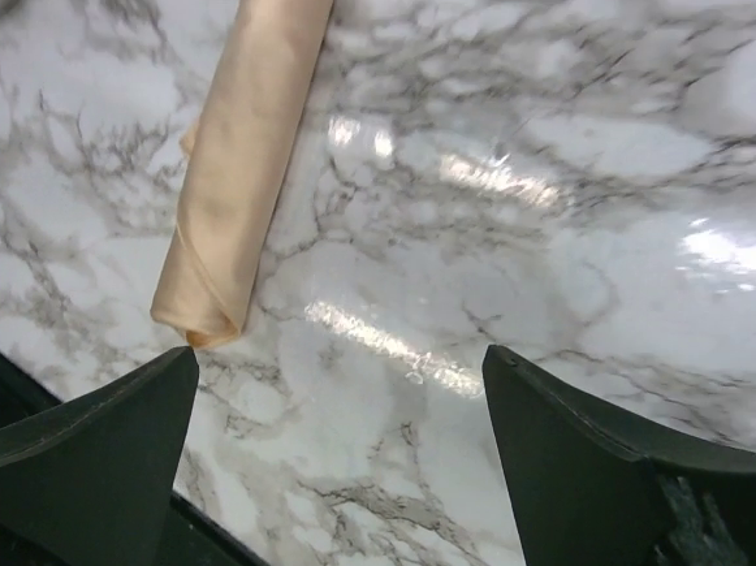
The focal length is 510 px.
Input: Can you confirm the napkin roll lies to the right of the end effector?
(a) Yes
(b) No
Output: (b) No
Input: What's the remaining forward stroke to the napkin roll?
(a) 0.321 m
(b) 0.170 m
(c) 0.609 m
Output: (b) 0.170 m
